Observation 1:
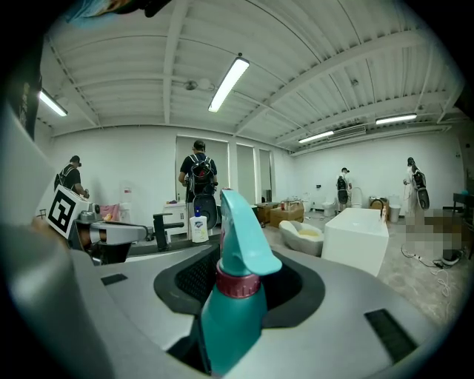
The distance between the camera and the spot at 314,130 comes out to 9 ft.
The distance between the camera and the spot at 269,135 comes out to 12 ft.
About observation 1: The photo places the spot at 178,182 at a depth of 9 ft.
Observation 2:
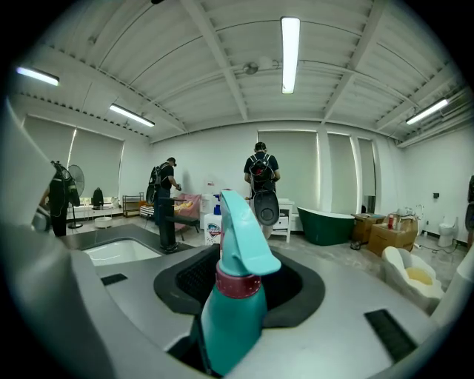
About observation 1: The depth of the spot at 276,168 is 14 ft.
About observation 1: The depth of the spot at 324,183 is 12 ft.
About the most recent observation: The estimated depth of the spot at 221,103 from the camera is 7 ft.
